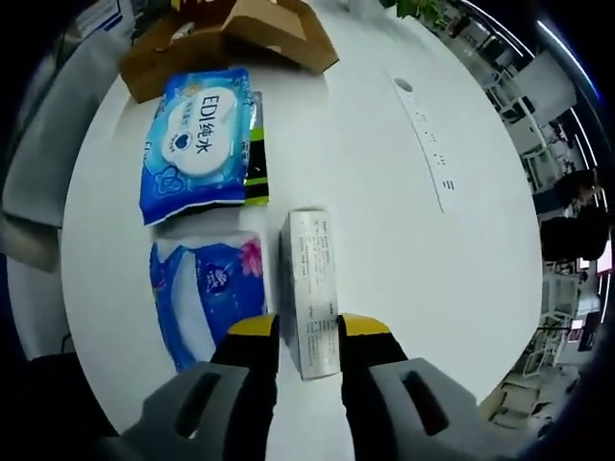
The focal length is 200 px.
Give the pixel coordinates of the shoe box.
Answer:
(231, 34)

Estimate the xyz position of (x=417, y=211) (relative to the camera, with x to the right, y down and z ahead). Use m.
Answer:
(0.134, -0.019, 0.223)

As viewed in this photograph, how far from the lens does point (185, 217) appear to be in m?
0.173

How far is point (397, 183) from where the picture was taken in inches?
8.86

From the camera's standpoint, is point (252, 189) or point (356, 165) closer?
point (252, 189)

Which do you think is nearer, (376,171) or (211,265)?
(211,265)

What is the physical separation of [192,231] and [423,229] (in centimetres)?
25.6

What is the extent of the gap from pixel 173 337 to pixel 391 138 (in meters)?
0.322

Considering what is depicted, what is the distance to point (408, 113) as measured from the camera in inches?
10.38

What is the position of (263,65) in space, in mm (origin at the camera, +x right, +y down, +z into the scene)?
(-69, -249, 233)

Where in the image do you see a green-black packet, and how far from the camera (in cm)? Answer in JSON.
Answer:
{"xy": [256, 168], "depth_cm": 19.4}

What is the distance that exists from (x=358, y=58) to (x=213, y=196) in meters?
0.375

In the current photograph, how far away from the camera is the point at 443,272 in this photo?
21.4 centimetres

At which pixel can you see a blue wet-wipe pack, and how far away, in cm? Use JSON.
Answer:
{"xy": [197, 144], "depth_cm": 15.4}

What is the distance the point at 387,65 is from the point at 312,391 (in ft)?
1.790

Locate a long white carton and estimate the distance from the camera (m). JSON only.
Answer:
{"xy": [311, 279], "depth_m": 0.121}

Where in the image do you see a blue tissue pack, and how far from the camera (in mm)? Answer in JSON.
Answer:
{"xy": [207, 293], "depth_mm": 115}

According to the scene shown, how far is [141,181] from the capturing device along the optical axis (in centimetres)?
13.5

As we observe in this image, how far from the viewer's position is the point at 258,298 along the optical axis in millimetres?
135

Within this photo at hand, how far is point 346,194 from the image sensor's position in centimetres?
20.8

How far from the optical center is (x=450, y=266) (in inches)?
8.59
